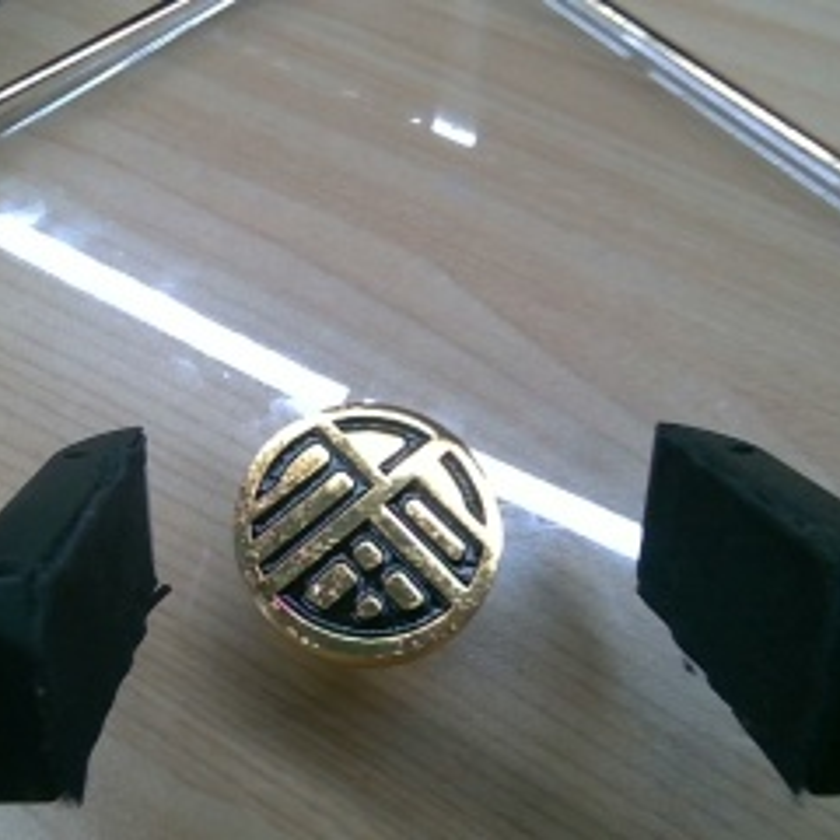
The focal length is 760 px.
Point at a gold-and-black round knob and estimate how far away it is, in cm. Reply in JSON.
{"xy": [372, 530], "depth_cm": 10.1}
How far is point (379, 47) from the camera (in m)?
0.173
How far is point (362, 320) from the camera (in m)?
0.141
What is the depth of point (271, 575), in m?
0.099
